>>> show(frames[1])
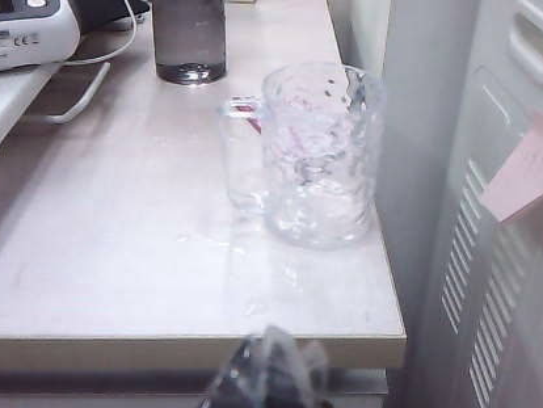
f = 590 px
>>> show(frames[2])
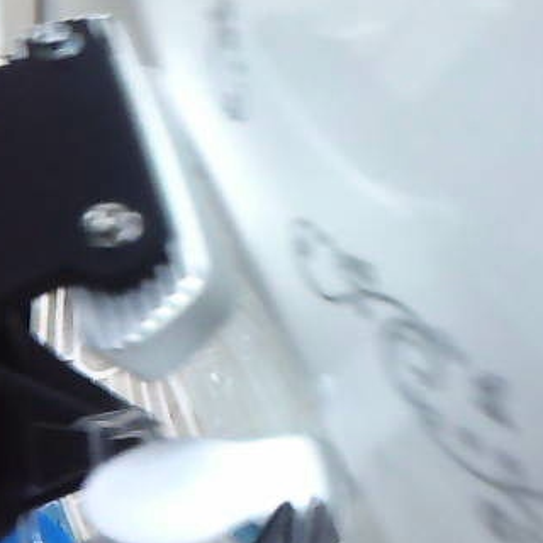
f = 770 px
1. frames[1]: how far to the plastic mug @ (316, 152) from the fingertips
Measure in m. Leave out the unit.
0.252
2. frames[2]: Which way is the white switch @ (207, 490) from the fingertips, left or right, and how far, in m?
left 0.023
